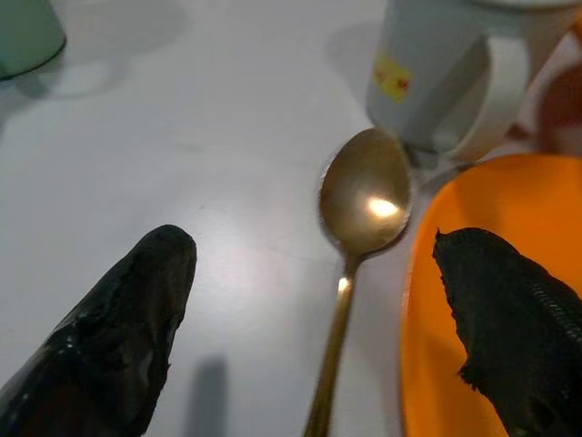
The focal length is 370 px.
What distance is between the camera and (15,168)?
6.93 inches

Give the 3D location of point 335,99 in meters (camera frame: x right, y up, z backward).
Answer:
(0.027, 0.069, -0.219)

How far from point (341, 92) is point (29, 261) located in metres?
0.182

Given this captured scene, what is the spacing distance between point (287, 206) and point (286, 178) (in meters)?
0.017

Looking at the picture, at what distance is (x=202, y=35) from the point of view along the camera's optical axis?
0.250 metres

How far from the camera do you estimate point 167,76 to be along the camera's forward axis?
0.223 m

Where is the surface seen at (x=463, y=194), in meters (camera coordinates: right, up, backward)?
(0.078, 0.009, -0.164)

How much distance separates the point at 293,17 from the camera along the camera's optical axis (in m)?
0.271

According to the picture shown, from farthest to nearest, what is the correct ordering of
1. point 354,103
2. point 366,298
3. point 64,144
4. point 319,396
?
point 354,103 → point 64,144 → point 366,298 → point 319,396

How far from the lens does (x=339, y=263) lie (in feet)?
0.513

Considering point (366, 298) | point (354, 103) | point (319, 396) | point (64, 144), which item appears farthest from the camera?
point (354, 103)

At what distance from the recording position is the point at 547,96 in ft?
0.744

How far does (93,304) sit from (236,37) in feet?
0.762

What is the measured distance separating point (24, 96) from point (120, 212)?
0.106m

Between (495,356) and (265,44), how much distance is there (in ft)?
0.768

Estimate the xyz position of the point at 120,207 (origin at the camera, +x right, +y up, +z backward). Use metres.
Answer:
(-0.077, 0.004, -0.167)

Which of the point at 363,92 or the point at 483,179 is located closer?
the point at 483,179

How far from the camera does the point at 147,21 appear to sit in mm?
257

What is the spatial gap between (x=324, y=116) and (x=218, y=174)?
0.071 metres

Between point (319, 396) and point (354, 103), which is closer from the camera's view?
point (319, 396)

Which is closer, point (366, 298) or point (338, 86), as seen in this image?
point (366, 298)

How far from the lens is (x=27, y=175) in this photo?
0.174 m

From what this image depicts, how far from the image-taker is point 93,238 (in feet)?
0.515
